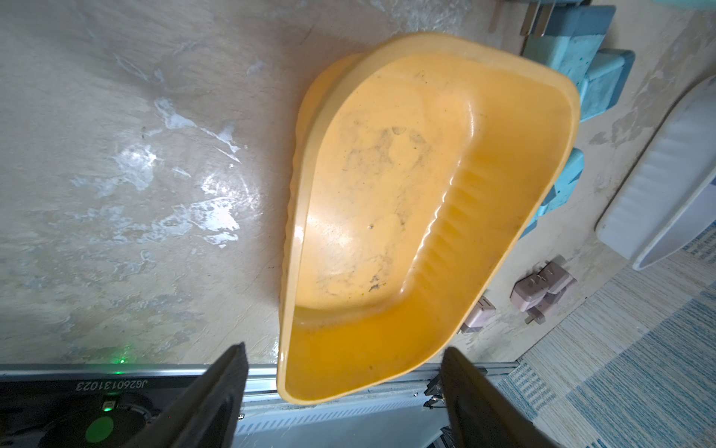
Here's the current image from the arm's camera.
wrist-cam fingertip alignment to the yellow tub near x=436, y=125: Right 6.2 centimeters / up 6.3 centimeters
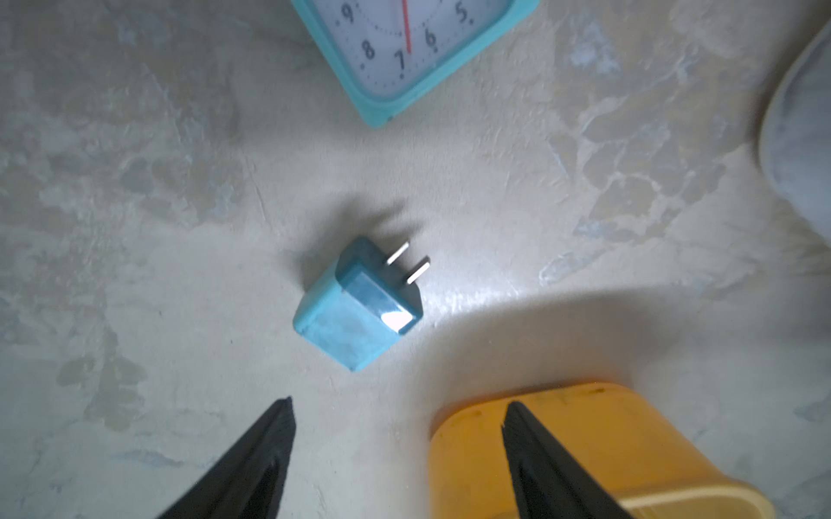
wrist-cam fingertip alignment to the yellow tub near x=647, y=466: Right 10.9 centimeters / down 5.1 centimeters
